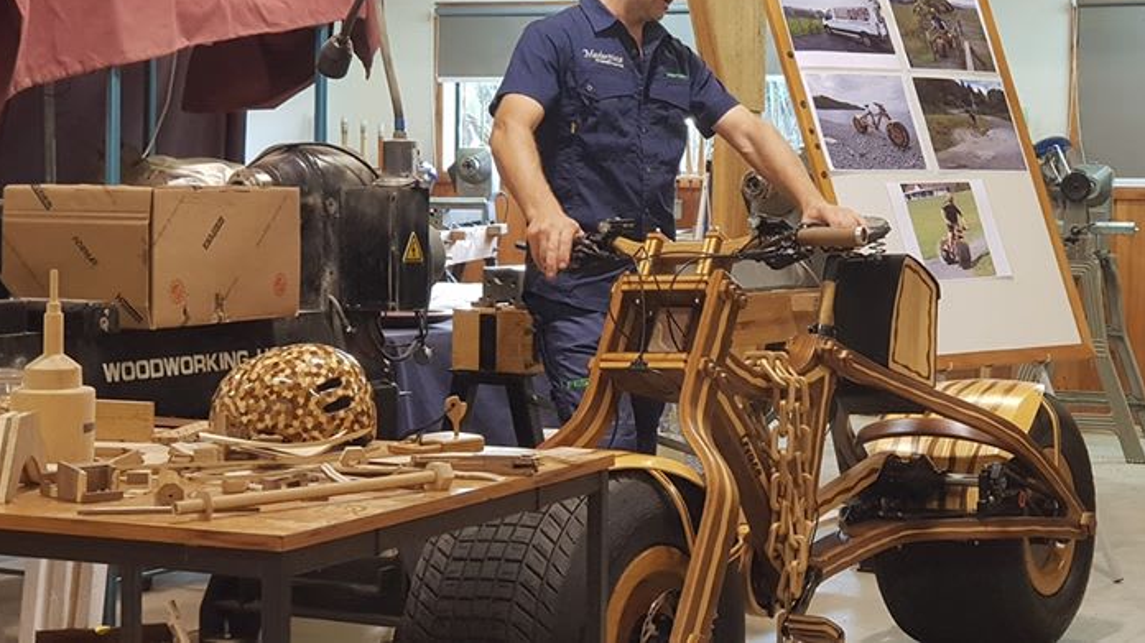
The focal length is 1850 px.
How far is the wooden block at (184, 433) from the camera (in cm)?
247.7
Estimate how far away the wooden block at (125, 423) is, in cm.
245.9
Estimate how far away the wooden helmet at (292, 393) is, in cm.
239.1
